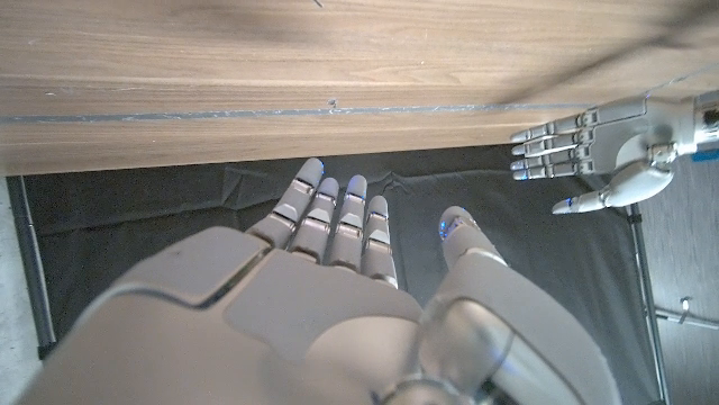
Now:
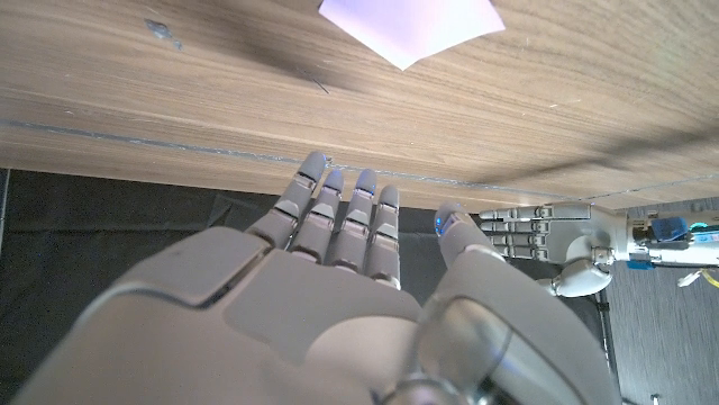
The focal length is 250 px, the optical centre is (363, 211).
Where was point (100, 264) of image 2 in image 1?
[131, 253]
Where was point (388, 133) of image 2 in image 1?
[395, 53]
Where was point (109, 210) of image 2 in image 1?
[125, 201]
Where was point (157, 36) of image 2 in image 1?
out of view
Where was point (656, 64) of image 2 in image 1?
out of view
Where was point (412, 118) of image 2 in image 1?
[423, 24]
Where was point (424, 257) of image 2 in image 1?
[443, 198]
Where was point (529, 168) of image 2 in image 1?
[558, 71]
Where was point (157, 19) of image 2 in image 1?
out of view
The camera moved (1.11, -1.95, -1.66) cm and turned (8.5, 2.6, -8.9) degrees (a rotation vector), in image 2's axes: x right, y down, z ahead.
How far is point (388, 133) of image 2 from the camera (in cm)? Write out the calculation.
Same point in image 1: (395, 53)
Lens distortion: small, but non-square pixels can throw off triangulation
Estimated depth ≈ 28.8 cm
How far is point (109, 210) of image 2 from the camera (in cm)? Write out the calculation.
Same point in image 1: (125, 201)
Lens distortion: small
With the camera's turn undone = (125, 201) rotated by (-8.5, -2.6, 8.9) degrees = (106, 199)
Parallax in y = 199 − 210 = -11 px
Pixels from centre = 199 − 211 = -12 px
Depth = (focal length × move down − pixels from centre × move ahead) ÷ parallax = (250 × (-1.95) − (-12) × (-1.66)) ÷ (-11) = (-487.5 − 19.92) ÷ (-11) = -507.42 ÷ (-11) = 46.1 cm
